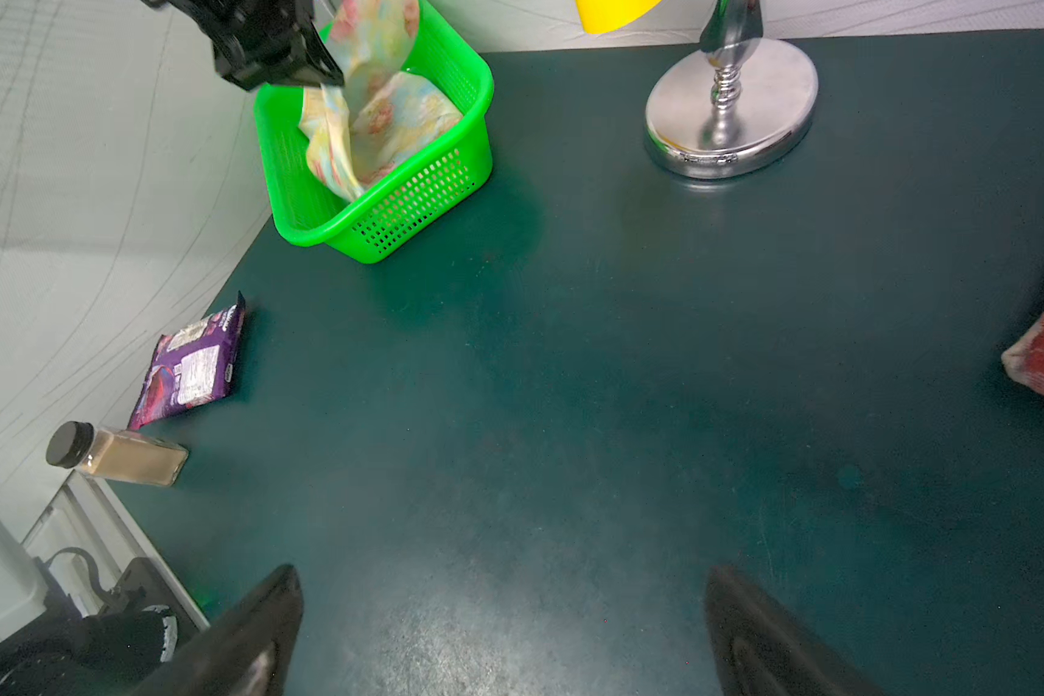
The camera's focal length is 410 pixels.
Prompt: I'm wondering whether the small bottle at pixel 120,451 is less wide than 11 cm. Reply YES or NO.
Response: YES.

